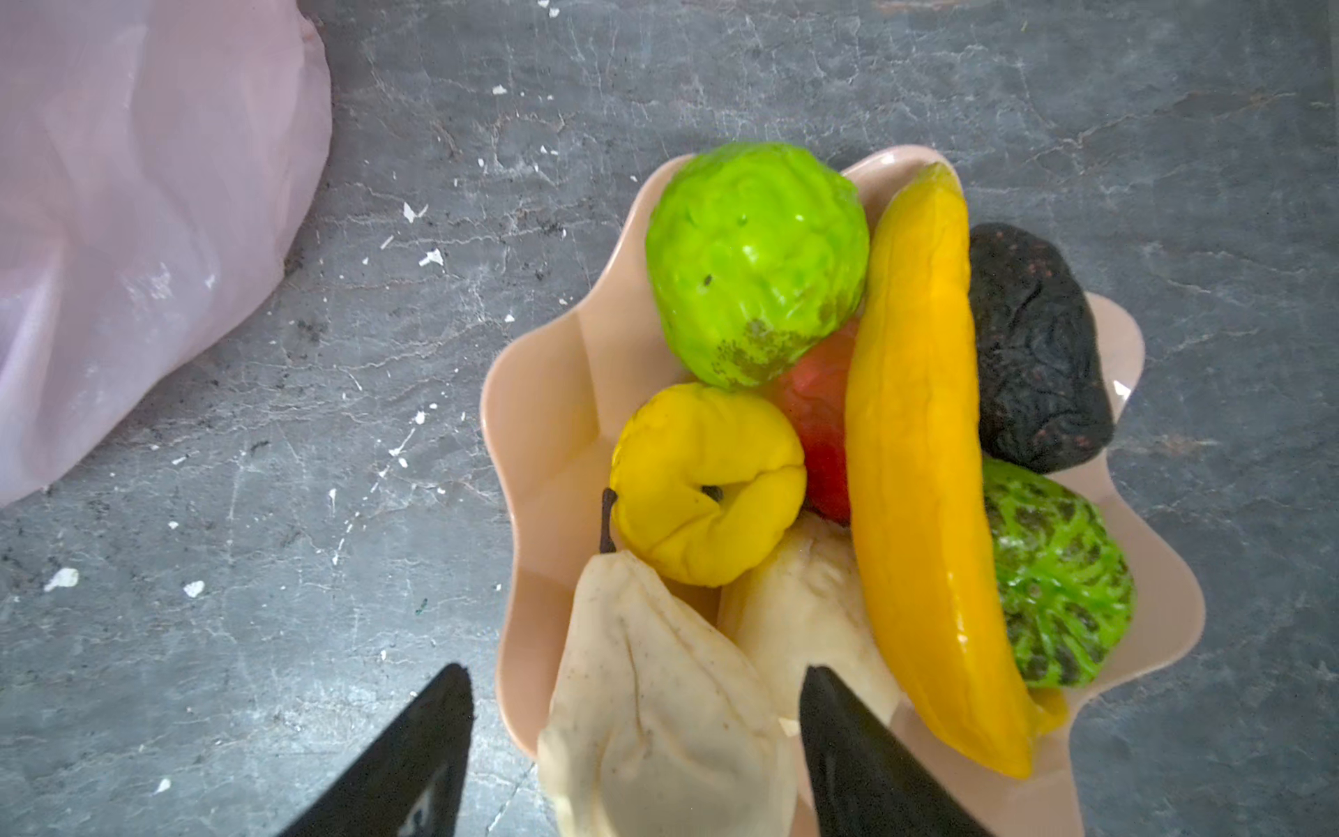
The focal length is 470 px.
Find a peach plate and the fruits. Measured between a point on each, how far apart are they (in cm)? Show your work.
Peach plate: at (535, 406), depth ≈ 16.3 cm
Fruits: at (709, 479), depth ≈ 14.6 cm
Difference in the image plane ≈ 6.2 cm
Depth difference = 16.3 − 14.6 = 1.7 cm
Straight-line distance = √(difference in the image plane² + depth difference²) = √(6.2² + 1.7²) = 6.4 cm
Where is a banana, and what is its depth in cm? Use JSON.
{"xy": [922, 448], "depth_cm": 12.6}
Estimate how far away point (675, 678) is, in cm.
11.9
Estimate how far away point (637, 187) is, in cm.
24.0
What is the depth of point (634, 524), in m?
0.148
